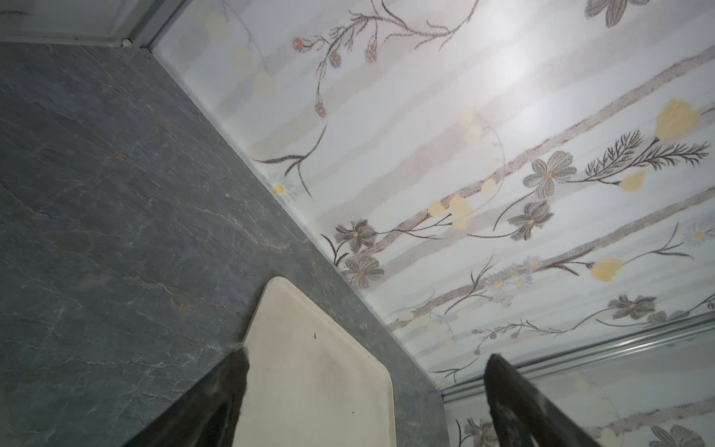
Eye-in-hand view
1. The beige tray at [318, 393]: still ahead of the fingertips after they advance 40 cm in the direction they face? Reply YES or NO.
NO.
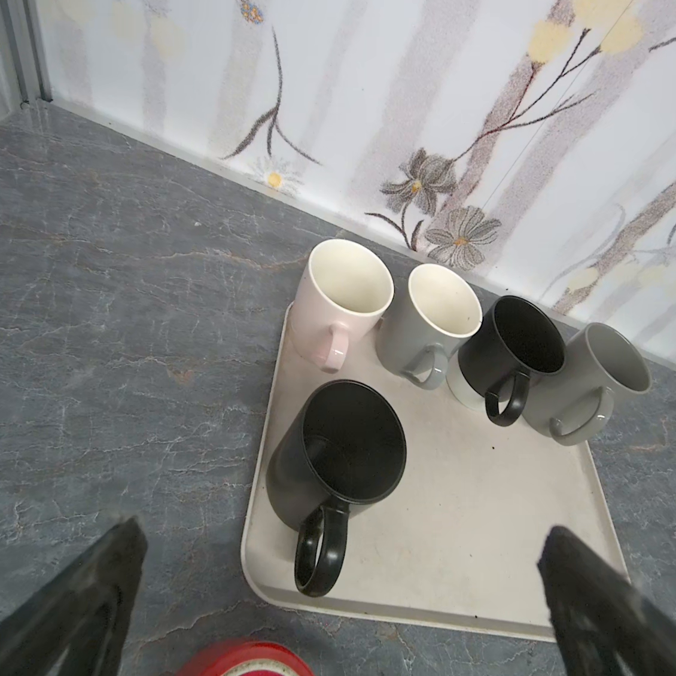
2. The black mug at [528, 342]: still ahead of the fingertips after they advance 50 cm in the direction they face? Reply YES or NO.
NO.
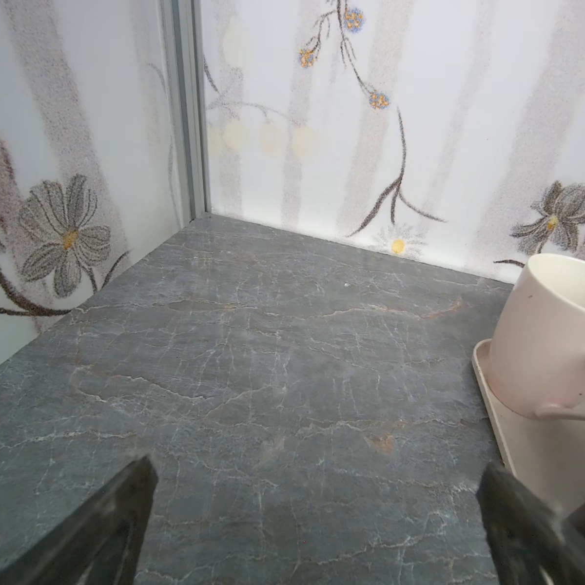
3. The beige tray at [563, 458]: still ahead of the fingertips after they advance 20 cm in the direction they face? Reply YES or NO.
NO.
